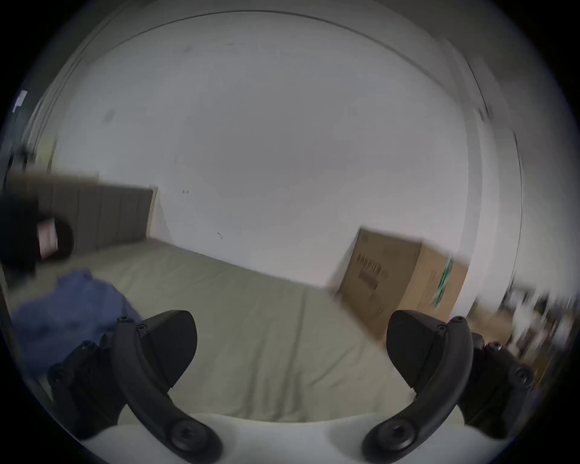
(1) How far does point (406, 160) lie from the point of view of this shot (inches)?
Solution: 43.2
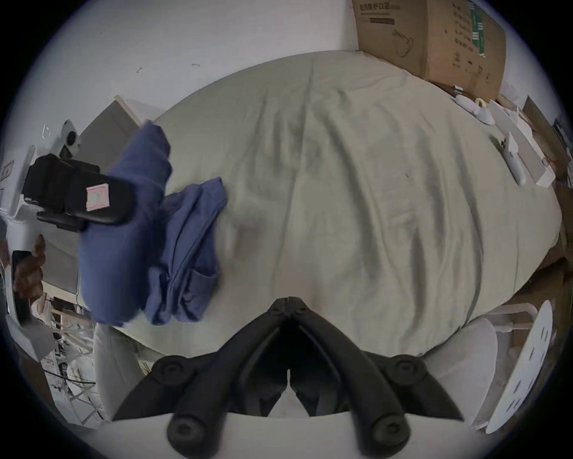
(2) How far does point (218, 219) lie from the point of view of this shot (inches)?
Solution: 7.6
